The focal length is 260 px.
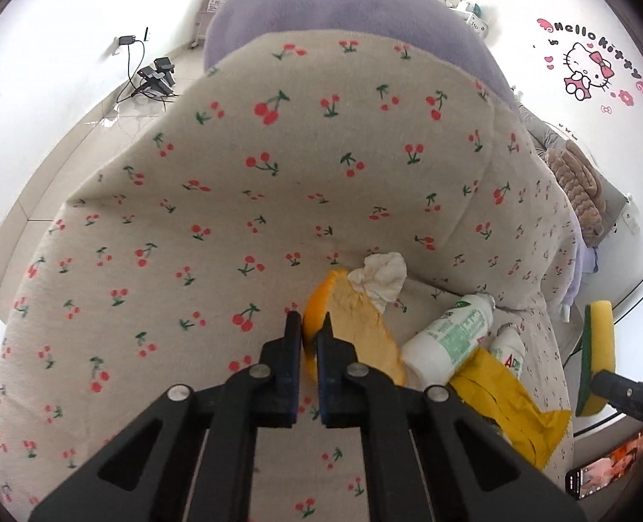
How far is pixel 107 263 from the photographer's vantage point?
11.9cm

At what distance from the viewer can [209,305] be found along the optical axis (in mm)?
136

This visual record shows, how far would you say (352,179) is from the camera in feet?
0.42

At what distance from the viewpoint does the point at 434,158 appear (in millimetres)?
124

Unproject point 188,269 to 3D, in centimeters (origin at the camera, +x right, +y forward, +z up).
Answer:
(-8.0, 14.3, -0.5)

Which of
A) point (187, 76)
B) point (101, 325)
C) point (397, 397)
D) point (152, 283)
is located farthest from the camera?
point (187, 76)

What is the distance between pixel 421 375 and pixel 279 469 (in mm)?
94

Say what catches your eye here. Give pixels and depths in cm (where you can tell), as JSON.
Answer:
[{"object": "crumpled white tissue", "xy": [381, 274], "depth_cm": 16.6}, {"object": "smaller bottle", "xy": [508, 357], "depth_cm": 16.9}, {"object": "brown knitted throw", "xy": [582, 192]}, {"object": "cherry-print blanket", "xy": [234, 179], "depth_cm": 13.1}, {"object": "yellow wrapper", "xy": [514, 417]}, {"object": "lit screen", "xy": [603, 472]}]

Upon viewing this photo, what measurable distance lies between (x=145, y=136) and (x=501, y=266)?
0.891 feet

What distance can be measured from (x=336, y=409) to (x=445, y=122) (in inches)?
5.60

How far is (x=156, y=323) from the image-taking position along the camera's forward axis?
0.383 feet

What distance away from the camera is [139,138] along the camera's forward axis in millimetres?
106

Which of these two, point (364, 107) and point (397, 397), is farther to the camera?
point (364, 107)

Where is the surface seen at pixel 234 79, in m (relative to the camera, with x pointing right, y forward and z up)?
(-0.041, 0.100, 0.089)

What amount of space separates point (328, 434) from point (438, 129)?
0.17 m

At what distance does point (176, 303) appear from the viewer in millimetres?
128

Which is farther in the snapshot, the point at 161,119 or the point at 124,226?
the point at 124,226

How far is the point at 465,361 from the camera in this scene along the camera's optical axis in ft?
0.52
